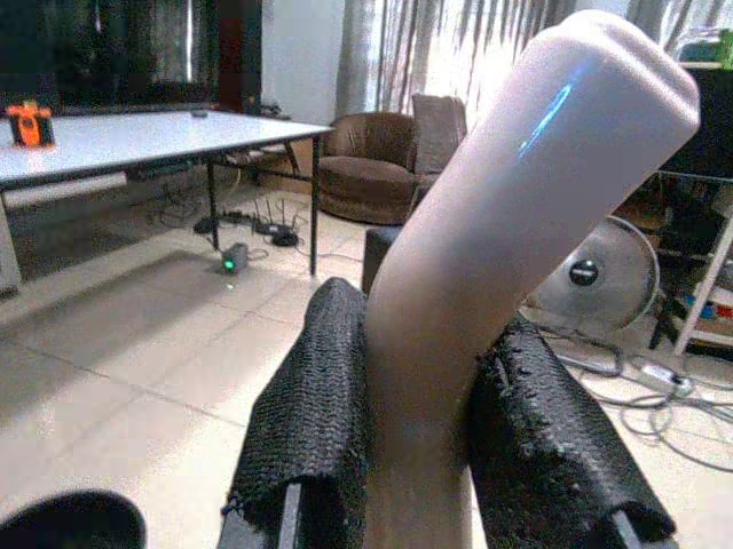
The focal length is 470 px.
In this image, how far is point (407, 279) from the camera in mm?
73

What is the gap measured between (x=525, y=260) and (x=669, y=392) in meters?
1.664

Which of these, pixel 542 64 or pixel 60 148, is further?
pixel 60 148

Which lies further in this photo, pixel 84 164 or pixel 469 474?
pixel 84 164

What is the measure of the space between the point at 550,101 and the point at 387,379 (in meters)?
0.048

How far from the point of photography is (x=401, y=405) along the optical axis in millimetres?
74

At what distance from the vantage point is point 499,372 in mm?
68

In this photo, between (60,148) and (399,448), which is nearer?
(399,448)

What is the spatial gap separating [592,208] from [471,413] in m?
0.036

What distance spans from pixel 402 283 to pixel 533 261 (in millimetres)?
20

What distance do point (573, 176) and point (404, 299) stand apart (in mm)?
30

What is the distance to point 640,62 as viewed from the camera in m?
0.061

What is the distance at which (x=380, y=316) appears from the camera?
0.254 feet

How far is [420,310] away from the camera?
7.0 centimetres

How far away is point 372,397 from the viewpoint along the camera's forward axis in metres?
0.077

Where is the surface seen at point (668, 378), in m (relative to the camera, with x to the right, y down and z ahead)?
(0.947, 0.340, 1.449)

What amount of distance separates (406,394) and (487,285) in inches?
0.86

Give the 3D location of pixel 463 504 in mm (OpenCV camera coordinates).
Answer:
(18, 43, 85)

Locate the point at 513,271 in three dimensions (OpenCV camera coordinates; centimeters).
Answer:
(2.1, 0.0, 6.6)

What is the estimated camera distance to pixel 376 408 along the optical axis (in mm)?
77

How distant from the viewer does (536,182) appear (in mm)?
63
